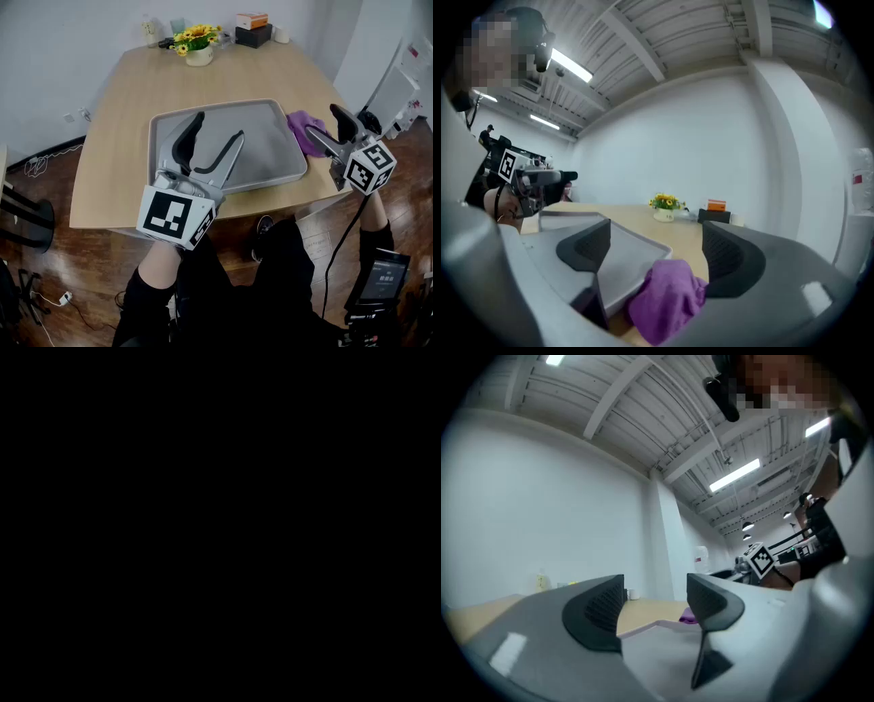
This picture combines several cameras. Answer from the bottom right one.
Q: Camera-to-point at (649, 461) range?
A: 6.1 feet.
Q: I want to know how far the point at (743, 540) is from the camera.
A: 12.7 feet.
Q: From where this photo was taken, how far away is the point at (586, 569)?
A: 2.4 feet.
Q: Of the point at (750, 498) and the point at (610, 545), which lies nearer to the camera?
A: The point at (610, 545).
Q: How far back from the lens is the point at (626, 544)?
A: 3.7 feet.
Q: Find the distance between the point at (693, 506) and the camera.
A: 10.8 feet.
